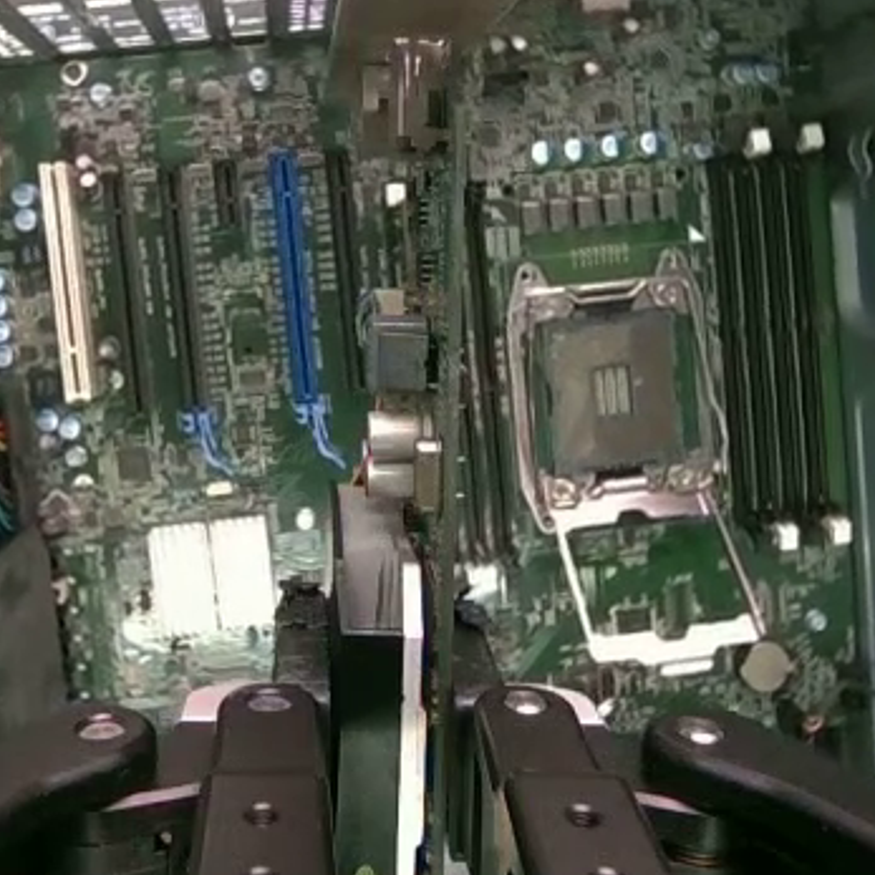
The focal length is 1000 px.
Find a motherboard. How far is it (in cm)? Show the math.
Position in the image: (195, 238)
Endpoints: (21, 405), (833, 317)
Apparent span = sqrt((833 - 21)^2 + (405 - 317)^2) = 817 px
Real span: about 31.0 cm
Distance from the camera = focal length * real span / apparent span = 1000 * 31.0 / 817 = 37.9 cm
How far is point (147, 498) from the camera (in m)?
0.37
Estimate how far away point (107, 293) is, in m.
0.37
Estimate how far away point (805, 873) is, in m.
0.09
